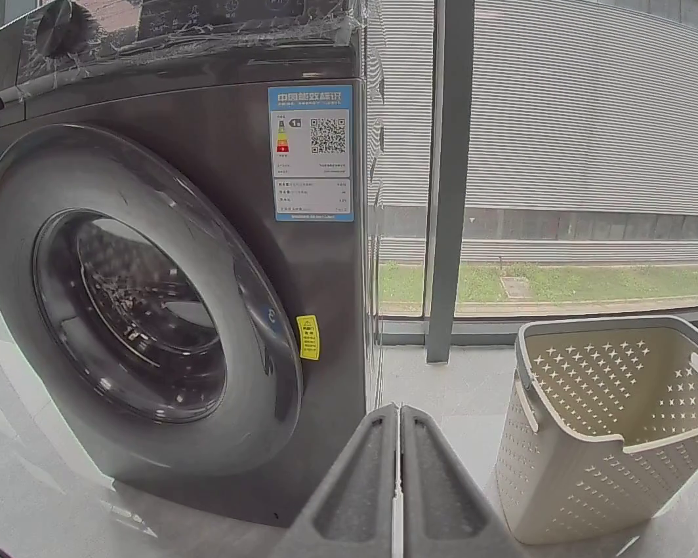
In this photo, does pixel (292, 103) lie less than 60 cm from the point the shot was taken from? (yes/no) yes
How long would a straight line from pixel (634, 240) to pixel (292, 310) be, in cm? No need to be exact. 110 cm
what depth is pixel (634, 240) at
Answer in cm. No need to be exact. 85 cm
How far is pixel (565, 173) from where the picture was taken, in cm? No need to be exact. 78 cm
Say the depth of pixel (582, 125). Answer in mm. 704 mm
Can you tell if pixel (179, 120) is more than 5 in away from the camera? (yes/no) yes
